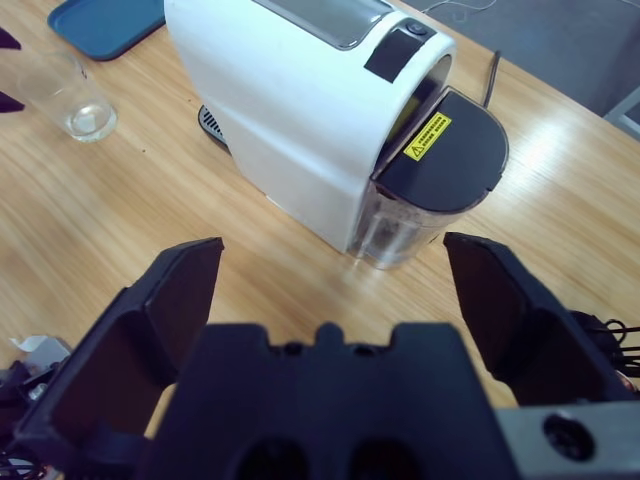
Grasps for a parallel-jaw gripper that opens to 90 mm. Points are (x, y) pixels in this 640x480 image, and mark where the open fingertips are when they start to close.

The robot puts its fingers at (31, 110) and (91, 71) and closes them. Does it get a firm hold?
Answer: Yes

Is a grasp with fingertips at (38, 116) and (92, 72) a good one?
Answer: Yes

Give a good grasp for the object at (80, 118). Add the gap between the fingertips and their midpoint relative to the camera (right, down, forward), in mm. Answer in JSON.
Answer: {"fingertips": [[34, 114], [92, 71]], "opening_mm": 90, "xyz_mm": [-339, -208, 370]}

